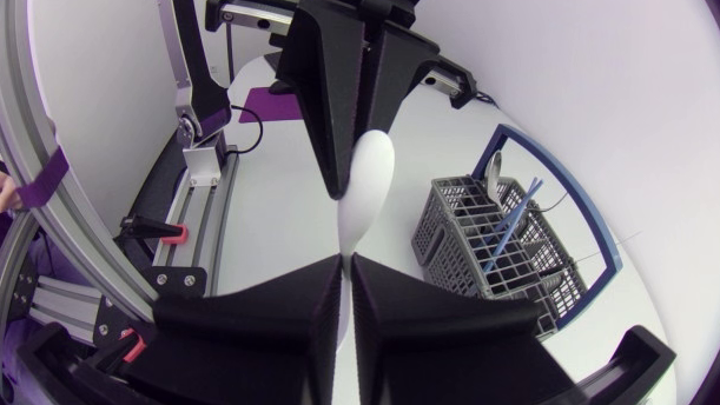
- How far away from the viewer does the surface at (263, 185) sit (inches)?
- Depth: 18 inches.
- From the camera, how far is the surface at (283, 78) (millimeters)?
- Close to 126 millimeters.
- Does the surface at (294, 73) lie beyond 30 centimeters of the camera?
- no
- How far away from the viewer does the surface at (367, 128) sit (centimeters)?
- Its depth is about 10 centimeters.
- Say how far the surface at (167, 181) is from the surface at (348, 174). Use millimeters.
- Somewhere around 1801 millimeters.
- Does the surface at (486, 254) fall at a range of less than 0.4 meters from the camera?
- yes
